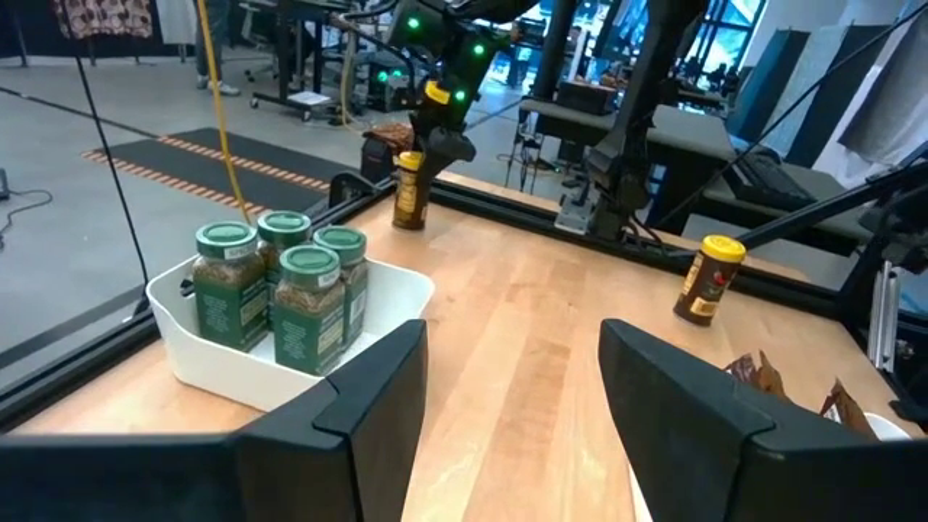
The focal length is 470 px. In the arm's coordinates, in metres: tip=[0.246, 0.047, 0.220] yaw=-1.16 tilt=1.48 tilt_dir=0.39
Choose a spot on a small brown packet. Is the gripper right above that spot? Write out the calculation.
Small brown packet: pixel (848, 408)
Where the gripper would land: below the picture
Error right in the picture ≈ 0.257 m
Error up in the picture ≈ 0.139 m
Picture right, in the arm's axes = (cos(yaw), sin(yaw)) = (cos(-1.16), sin(-1.16)) = (0.399, -0.917)
Picture up, in the arm's axes = (-sin(yaw), cos(yaw)) = (0.917, 0.399)
Move = error right × picture right + error up × picture up = 0.257 × (0.399, -0.917) + 0.139 × (0.917, 0.399) = (0.230, -0.180) m
New position = tip + move = (0.246, 0.047) + (0.230, -0.180) = (0.476, -0.133) m
Distance to move = √(0.230² + (-0.180)²) = 0.292 m
Lined up (within 0.02 m)? 0.292 ≥ 0.02, so no
